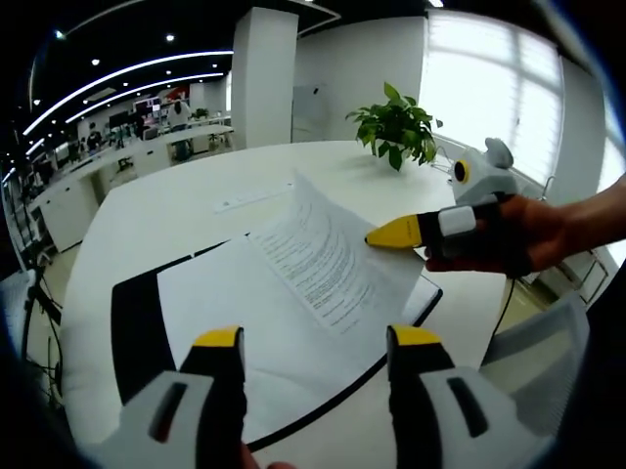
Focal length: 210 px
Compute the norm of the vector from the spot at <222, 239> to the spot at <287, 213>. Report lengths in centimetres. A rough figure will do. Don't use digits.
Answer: Sixteen centimetres.
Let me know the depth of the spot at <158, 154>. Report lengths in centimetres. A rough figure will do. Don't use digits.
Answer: One hundred fifty-five centimetres.
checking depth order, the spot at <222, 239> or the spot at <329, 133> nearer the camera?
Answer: The spot at <222, 239>.
